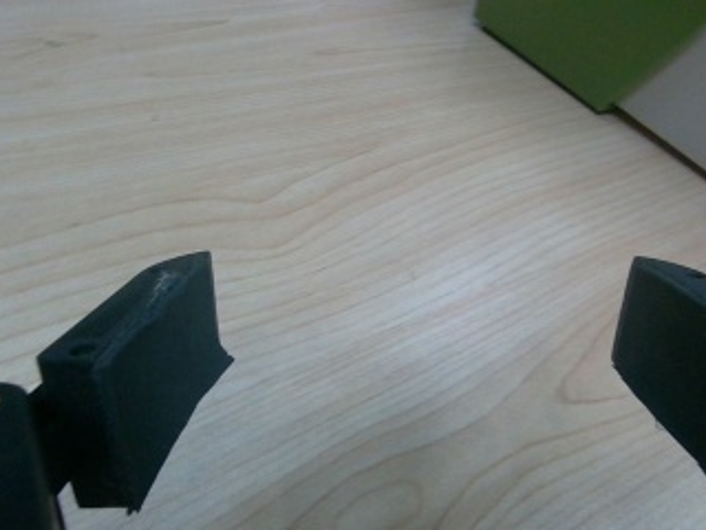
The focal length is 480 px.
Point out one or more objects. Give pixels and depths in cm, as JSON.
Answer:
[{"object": "green lid", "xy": [596, 43], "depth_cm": 23.9}]

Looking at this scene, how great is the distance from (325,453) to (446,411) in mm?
37

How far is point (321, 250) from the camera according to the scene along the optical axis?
0.577 feet

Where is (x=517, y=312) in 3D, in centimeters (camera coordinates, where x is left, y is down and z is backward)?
(-5.7, 1.6, -16.4)

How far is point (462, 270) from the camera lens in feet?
0.574

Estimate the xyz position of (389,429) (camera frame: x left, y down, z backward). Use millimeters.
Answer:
(-10, 46, -135)

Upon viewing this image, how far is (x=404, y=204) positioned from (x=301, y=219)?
4.3 centimetres

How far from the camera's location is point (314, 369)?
14.5cm

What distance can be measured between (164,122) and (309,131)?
0.065 meters

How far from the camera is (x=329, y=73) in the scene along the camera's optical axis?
259mm

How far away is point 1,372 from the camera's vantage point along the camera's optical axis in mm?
138

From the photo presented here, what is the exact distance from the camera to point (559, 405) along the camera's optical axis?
0.467ft

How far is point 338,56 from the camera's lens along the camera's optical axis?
0.272 m

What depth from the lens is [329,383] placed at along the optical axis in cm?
14.3

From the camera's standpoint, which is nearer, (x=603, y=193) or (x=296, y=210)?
(x=296, y=210)

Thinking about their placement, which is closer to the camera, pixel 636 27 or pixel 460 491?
pixel 460 491

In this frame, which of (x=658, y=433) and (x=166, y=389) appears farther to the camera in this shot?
(x=658, y=433)

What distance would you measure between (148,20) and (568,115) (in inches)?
9.61
